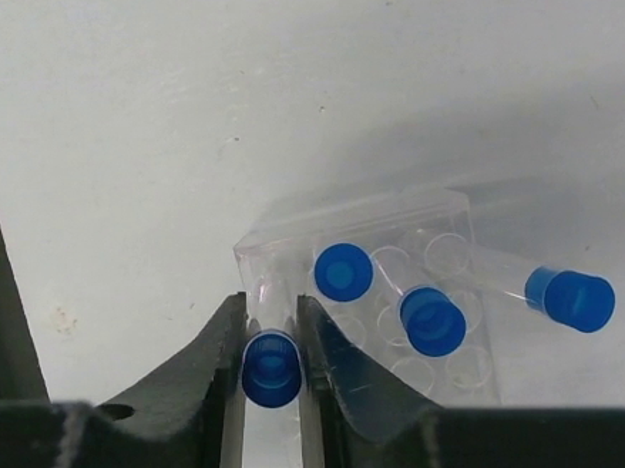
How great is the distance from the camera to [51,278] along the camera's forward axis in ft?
0.705

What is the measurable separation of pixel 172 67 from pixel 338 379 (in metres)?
0.152

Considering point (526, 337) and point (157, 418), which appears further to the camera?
point (526, 337)

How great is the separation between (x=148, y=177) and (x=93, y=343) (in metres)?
0.072

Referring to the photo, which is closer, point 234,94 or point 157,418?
point 157,418

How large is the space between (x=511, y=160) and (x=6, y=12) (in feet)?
0.638

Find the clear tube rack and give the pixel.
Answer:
[412, 219]

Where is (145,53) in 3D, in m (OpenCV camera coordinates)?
(-0.062, -0.067, 0.202)

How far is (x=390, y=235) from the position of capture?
20.9 cm

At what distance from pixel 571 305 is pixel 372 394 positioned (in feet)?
0.225

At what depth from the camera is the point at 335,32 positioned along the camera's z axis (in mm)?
200

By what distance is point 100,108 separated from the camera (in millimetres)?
205

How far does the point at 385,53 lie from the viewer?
0.660 ft

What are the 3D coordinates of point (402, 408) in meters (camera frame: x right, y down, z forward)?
(0.012, 0.024, 0.076)

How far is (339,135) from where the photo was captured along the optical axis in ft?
0.673

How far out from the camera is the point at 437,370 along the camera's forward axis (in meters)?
0.217

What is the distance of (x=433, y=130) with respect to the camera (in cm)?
20.5
